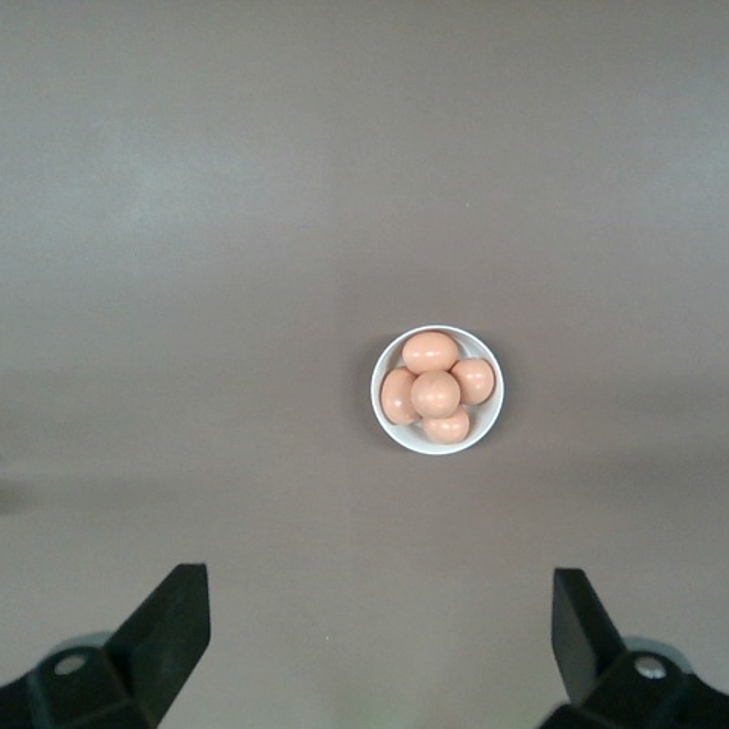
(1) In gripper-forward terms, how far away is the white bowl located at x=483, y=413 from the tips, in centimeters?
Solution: 37.9 cm
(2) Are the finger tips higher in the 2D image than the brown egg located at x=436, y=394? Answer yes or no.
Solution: No
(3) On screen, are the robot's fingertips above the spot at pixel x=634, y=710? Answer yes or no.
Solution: Yes
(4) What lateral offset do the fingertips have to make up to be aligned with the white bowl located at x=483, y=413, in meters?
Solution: 0.069 m right
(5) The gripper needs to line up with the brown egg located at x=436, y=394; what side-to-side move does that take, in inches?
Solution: 1.0 in right
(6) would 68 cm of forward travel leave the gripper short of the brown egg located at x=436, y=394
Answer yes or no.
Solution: No
